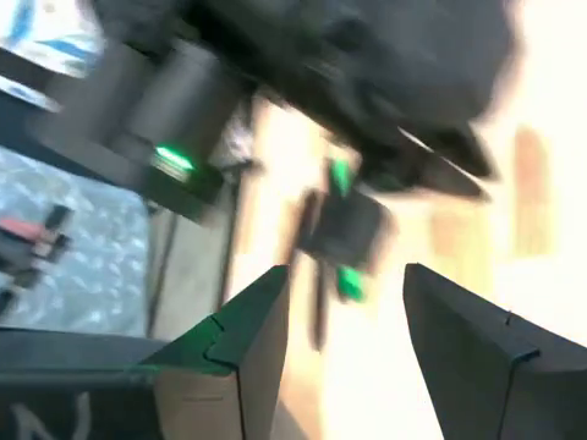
range the spot at pixel (x=267, y=188) to the spot at pixel (x=317, y=335) (mm):
189
range the spot at pixel (x=351, y=328) to the spot at pixel (x=561, y=33) (mm):
274
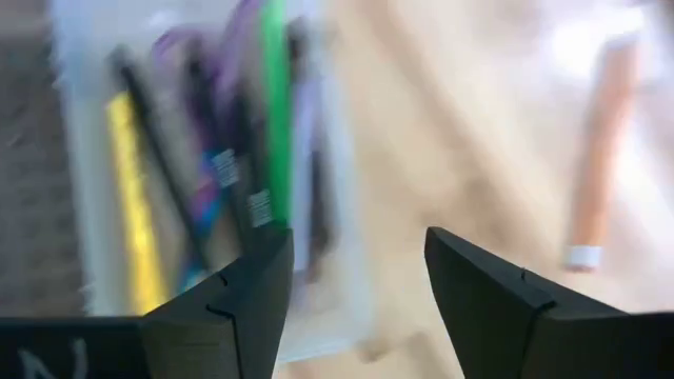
range the spot at pixel (x=393, y=283) to the spot at pixel (x=610, y=290) (mm):
163
range the spot at pixel (x=493, y=234) to the spot at pixel (x=387, y=240) (mm):
76
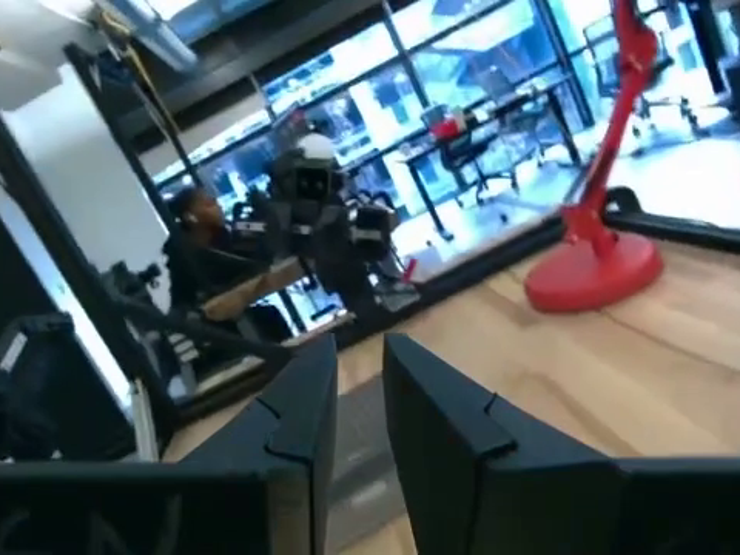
range the spot at pixel (x=549, y=40) to the spot at pixel (x=258, y=56) (mm):
2500
range the spot at pixel (x=546, y=318) to the spot at pixel (x=253, y=255) (mm):
348
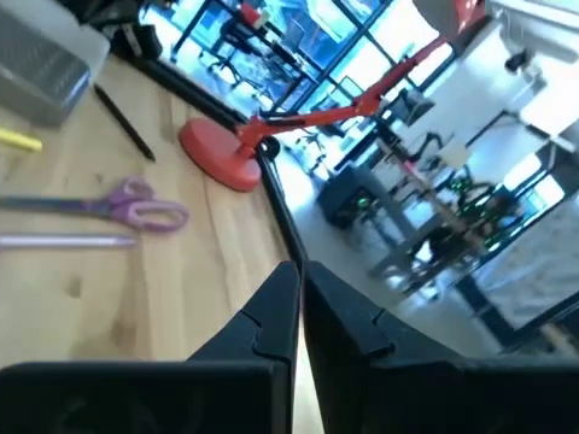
range the spot at pixel (x=452, y=193) to the spot at pixel (x=28, y=301) (mm):
4350
range the spot at pixel (x=428, y=105) to the spot at pixel (x=508, y=124) (mm):
889
